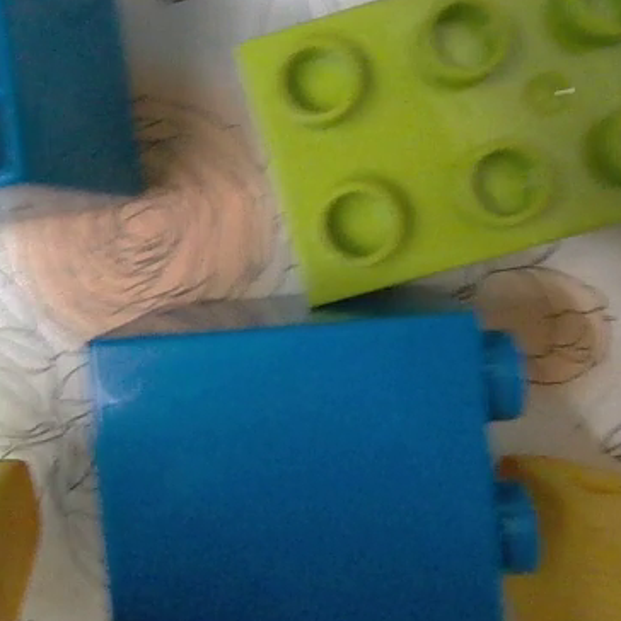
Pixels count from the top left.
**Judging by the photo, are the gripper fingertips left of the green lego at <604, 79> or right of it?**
left

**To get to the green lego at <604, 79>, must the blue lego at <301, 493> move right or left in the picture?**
right

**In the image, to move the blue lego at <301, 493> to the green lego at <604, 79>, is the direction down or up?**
up

